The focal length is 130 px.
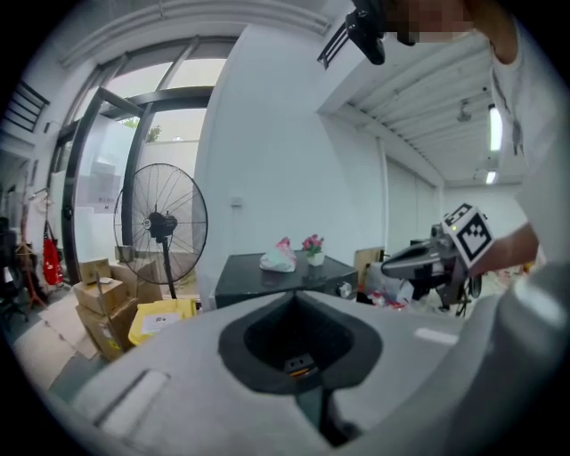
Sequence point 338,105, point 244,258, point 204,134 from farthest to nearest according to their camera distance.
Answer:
point 338,105, point 204,134, point 244,258

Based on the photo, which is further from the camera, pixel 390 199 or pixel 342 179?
pixel 390 199

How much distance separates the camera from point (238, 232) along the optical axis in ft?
3.53

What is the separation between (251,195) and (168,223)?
0.66 metres

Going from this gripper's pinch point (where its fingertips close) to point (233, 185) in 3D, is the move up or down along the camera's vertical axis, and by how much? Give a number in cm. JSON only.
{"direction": "up", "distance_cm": 39.8}

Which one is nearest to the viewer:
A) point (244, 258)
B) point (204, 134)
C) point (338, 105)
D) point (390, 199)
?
point (244, 258)

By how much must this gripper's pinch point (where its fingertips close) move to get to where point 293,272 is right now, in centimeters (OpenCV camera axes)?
(1.0, 14.7, 46.8)

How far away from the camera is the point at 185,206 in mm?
817

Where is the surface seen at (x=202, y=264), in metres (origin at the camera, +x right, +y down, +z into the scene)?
(-0.725, 0.318, 0.988)

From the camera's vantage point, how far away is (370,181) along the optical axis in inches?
60.40

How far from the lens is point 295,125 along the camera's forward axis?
117.8 cm

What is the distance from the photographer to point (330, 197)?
1.34 metres

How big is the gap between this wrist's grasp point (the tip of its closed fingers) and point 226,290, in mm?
394

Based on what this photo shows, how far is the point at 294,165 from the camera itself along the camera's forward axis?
1.20 metres

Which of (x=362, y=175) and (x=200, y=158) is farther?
(x=362, y=175)

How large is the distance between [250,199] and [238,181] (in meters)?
0.19

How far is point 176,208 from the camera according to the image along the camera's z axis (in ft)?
2.61

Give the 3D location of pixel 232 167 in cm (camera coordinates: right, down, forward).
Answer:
(-48.3, -50.0, 102.8)

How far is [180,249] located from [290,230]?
35.81 inches

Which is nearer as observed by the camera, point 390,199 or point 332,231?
point 332,231

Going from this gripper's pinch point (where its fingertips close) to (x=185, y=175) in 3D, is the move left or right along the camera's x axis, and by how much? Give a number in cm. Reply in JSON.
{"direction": "left", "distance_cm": 65.4}

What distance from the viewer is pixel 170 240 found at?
0.78 m

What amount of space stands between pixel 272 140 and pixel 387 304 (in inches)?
73.85

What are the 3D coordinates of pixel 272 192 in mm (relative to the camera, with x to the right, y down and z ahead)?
(-143, -300, 1149)

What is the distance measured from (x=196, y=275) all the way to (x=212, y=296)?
0.915ft

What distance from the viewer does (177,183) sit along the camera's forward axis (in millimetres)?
711

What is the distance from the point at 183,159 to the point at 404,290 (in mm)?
2787
